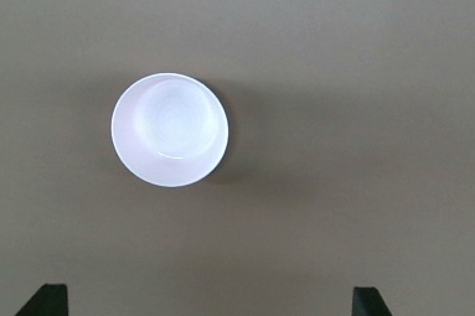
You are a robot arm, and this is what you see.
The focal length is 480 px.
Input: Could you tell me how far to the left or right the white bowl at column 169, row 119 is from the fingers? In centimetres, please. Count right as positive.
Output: -7.2
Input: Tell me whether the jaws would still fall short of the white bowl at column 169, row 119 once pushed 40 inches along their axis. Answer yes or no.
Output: no
